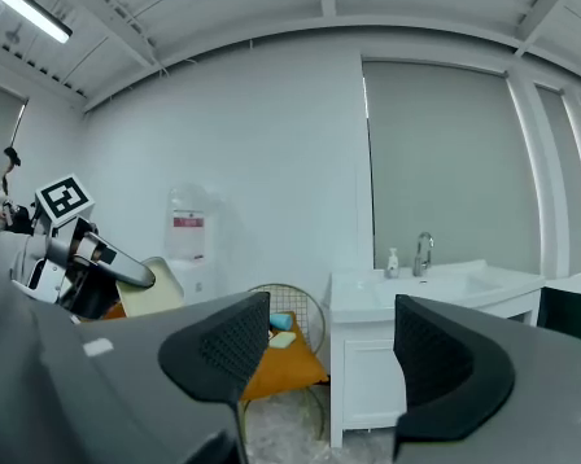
From the camera's point of view, is the spot at pixel column 328, row 248 or the spot at pixel column 296, row 329 farther away? spot at pixel column 328, row 248
From the camera's point of view, is the spot at pixel column 183, row 119 or the spot at pixel column 446, row 267 farther away? spot at pixel column 183, row 119
From the camera's point of view, is the spot at pixel column 230, row 182 or the spot at pixel column 348, row 246 farther away? spot at pixel column 230, row 182
is the spot at pixel column 227, row 231 closer than 60 cm to the camera No
Calculate the distance from the spot at pixel column 348, row 246 to the spot at pixel column 227, row 231. (in centimetres) Number only. 76.5
Can you measure the spot at pixel column 446, row 267 to the spot at pixel column 296, row 329? (in centimetres) Number only. 92.7
